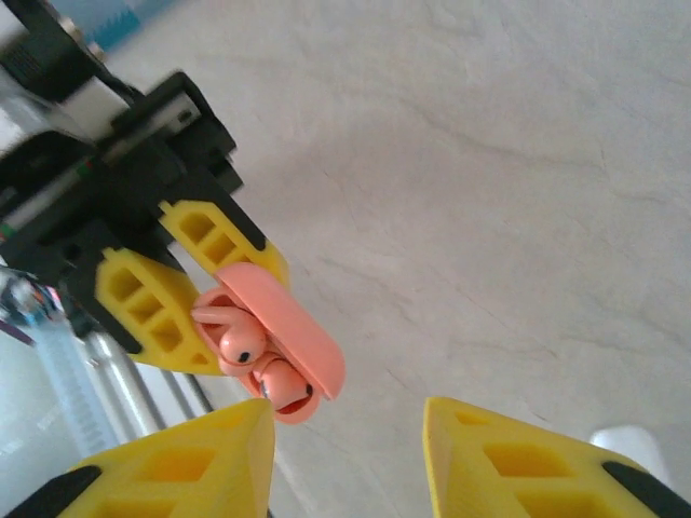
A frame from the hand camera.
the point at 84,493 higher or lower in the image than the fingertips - Lower
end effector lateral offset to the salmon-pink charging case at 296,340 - Left: 1.6 cm
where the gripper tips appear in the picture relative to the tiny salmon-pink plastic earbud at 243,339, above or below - Below
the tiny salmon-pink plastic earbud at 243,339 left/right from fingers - Left: 3.4 cm
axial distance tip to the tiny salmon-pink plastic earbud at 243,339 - 4.7 cm
